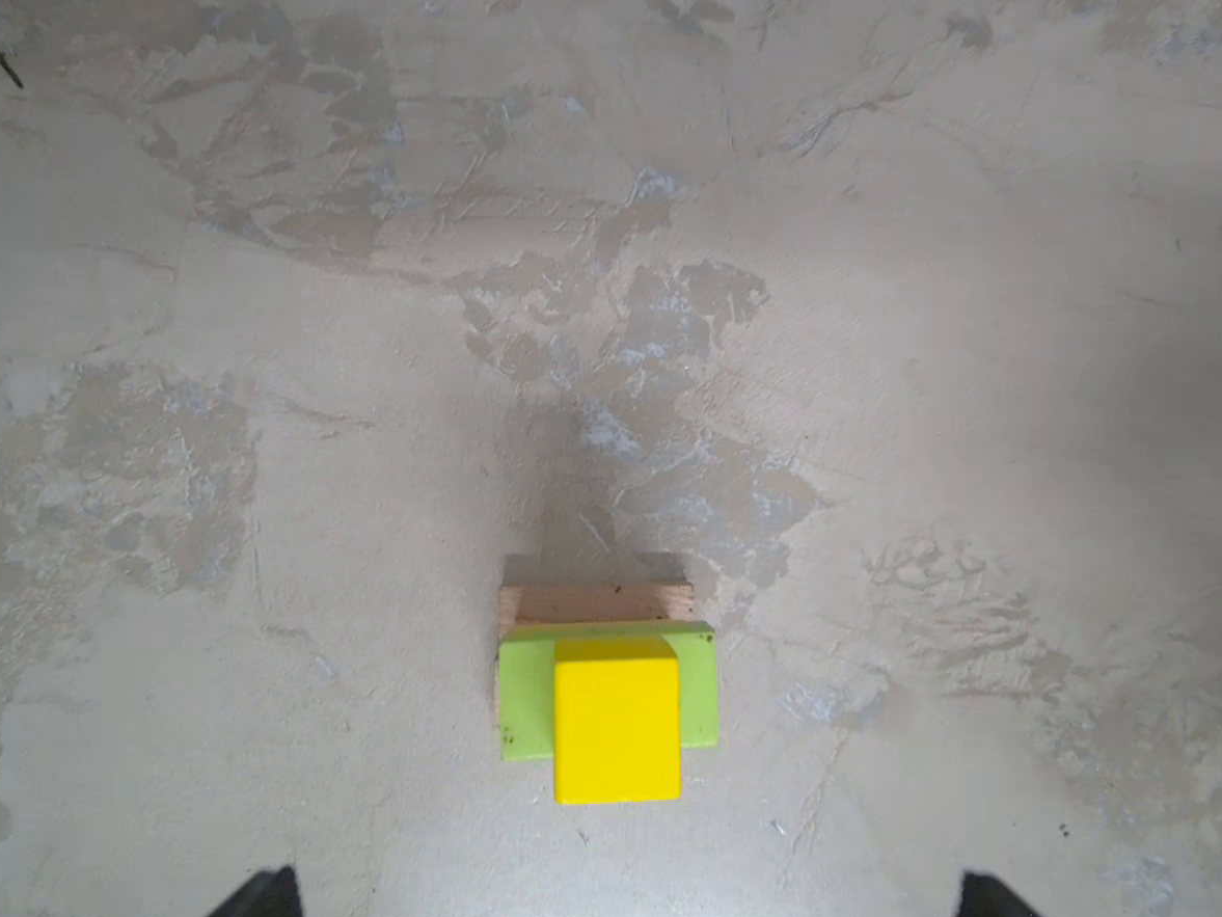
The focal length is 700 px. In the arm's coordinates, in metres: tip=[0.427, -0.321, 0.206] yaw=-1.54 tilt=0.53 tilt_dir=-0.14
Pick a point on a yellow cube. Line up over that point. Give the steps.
Yellow cube: at (615, 674)
Where the gripper would land: (592, 704)
Error right in the image ≈ 0.005 m
Error up in the image ≈ 0.006 m
Image right, in the arm's axes = (cos(yaw), sin(yaw)) = (cos(-1.54), sin(-1.54)) = (0.031, -1.000)
Image up, in the arm's axes = (-sin(yaw), cos(yaw)) = (1.000, 0.031)
Move = error right · image right + error up · image up = 0.005 · (0.031, -1.000) + 0.006 · (1.000, 0.031) = (0.006, -0.005) m
Target = tip + move = (0.427, -0.321) + (0.006, -0.005) = (0.433, -0.326) m
Length of the move = √(0.006² + (-0.005)²) = 0.008 m
Already lined up (within 0.02 m)? 0.008 < 0.02, so yes
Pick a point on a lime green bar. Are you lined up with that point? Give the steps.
Lime green bar: at (532, 644)
Where the gripper would land: (592, 704)
Error right in the image ≈ -0.015 m
Error up in the image ≈ 0.006 m
Image right, in the arm's axes = (cos(yaw), sin(yaw)) = (cos(-1.54), sin(-1.54)) = (0.031, -1.000)
Image up, in the arm's axes = (-sin(yaw), cos(yaw)) = (1.000, 0.031)
Move = error right · image right + error up · image up = -0.015 · (0.031, -1.000) + 0.006 · (1.000, 0.031) = (0.006, 0.015) m
Target = tip + move = (0.427, -0.321) + (0.006, 0.015) = (0.433, -0.306) m
Length of the move = √(0.006² + 0.015²) = 0.016 m
Lined up (within 0.02 m)? 0.016 < 0.02, so yes
